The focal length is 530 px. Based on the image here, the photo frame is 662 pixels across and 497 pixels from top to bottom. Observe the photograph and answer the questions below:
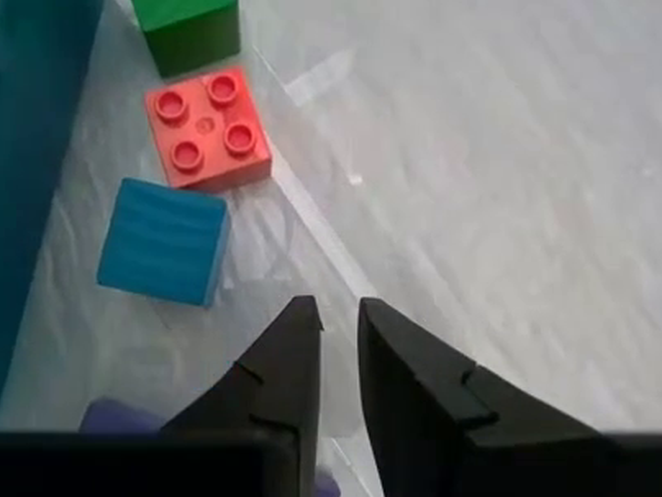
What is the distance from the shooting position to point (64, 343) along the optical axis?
0.163 metres

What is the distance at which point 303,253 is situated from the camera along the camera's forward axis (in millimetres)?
179

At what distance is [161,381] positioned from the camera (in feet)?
0.543

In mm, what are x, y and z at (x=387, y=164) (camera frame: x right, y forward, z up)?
(19, 187, 29)

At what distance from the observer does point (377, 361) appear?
8.8 cm

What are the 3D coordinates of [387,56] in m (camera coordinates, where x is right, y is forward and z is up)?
(0.020, 0.193, 0.069)

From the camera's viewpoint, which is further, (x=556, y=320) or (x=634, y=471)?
(x=556, y=320)

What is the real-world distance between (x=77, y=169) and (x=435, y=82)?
0.420 ft

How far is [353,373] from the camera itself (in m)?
0.176

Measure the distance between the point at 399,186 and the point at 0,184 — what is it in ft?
0.401

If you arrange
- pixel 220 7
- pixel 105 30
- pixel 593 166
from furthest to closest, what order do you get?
pixel 593 166 → pixel 105 30 → pixel 220 7

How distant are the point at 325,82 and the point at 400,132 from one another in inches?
1.25

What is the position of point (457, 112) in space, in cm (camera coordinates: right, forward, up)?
(4.5, 19.4, 4.8)

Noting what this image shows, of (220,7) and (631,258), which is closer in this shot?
(220,7)

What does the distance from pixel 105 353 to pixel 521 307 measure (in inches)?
5.44

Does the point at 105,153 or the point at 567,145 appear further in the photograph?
the point at 567,145

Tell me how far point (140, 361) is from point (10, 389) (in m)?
0.041

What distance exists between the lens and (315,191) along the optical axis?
0.597 ft

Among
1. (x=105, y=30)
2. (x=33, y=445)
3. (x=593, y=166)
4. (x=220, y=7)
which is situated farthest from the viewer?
(x=593, y=166)

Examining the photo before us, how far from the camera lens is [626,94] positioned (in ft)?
0.671

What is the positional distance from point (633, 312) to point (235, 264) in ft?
0.449

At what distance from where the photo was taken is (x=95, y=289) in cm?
16.7

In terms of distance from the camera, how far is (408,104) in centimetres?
19.2
